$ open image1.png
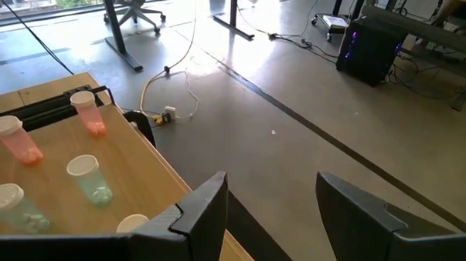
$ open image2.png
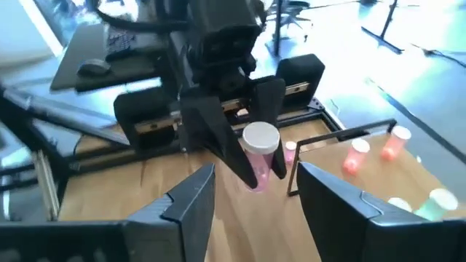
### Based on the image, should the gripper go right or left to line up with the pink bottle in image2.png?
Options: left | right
right

